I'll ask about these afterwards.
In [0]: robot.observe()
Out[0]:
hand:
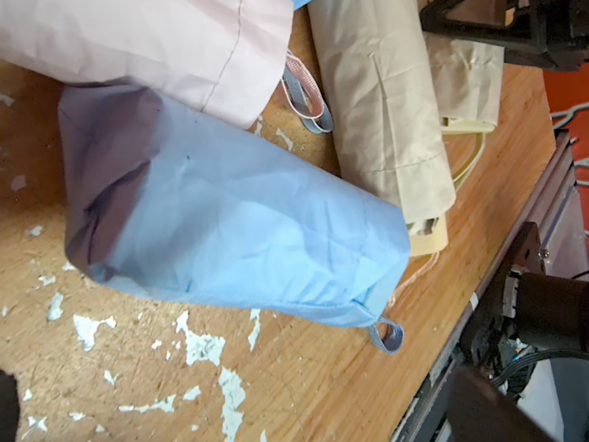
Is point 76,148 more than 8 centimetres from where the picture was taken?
yes
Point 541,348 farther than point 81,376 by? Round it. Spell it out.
thirty-one centimetres
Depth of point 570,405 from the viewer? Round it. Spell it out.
sixty-six centimetres
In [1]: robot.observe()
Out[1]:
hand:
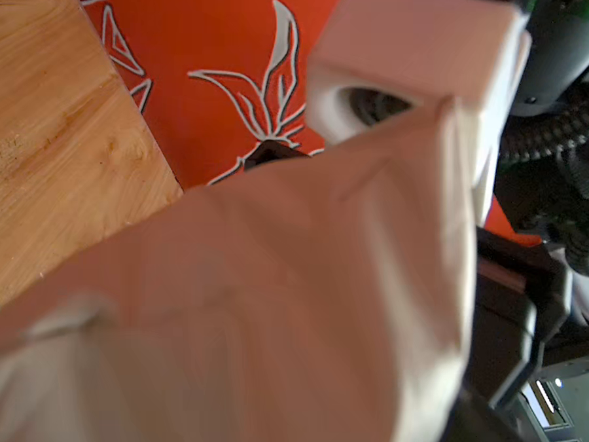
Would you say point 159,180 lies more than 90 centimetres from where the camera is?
no
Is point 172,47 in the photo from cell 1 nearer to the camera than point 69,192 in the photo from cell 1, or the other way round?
point 69,192 in the photo from cell 1
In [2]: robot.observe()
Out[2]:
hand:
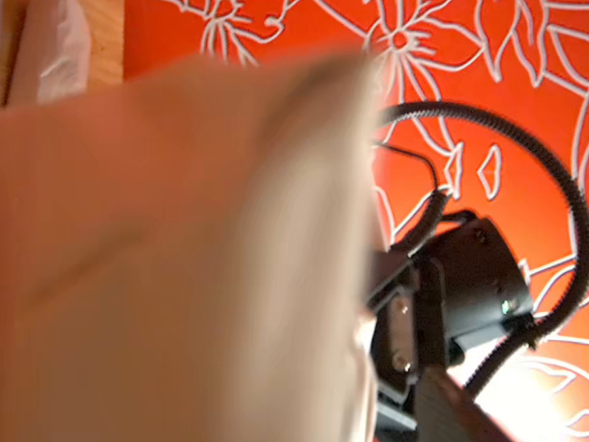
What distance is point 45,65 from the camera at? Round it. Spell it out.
thirty centimetres
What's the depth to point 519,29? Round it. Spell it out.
seventy-seven centimetres
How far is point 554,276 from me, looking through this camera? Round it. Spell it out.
eighty-six centimetres
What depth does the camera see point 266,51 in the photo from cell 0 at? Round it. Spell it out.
seventeen centimetres
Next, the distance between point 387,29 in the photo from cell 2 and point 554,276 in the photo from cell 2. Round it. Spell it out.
fifty centimetres
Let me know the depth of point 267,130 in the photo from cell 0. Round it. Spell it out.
twenty-three centimetres
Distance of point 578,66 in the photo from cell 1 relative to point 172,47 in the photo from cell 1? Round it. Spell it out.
fifty-six centimetres
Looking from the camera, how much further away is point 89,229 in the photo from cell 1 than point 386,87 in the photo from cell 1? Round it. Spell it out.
thirty-six centimetres
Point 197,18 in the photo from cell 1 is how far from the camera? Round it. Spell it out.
sixty centimetres
